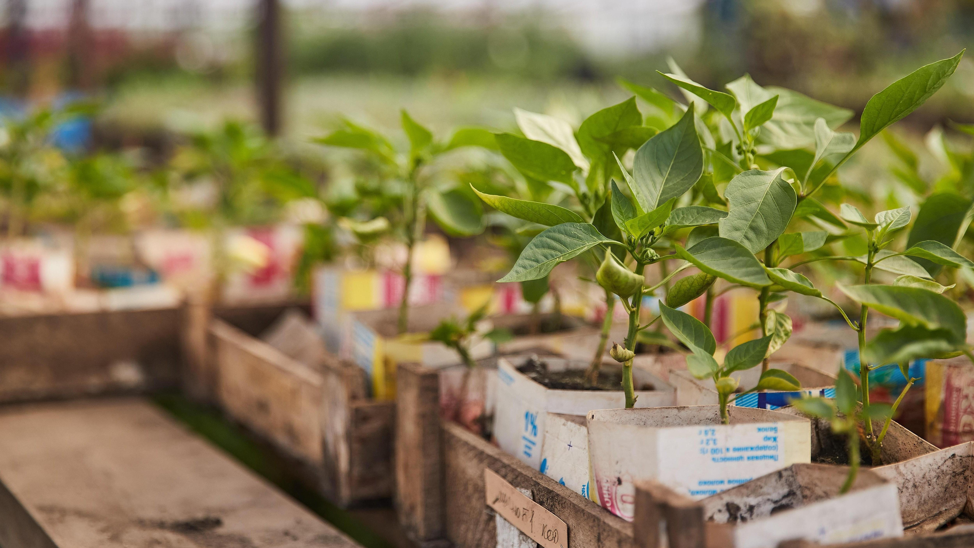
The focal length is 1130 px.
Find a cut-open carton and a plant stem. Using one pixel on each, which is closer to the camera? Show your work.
Cut-open carton: pixel (689, 448), depth ≈ 45.5 cm
Plant stem: pixel (862, 360), depth ≈ 50.3 cm
Comparison: 45.5 < 50.3
Closer: cut-open carton
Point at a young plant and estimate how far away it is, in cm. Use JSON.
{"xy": [576, 177], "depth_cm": 59.0}
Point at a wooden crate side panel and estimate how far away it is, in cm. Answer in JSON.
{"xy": [269, 392], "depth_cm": 76.5}
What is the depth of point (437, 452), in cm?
60.4
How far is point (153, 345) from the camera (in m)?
0.91
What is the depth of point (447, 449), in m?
0.60
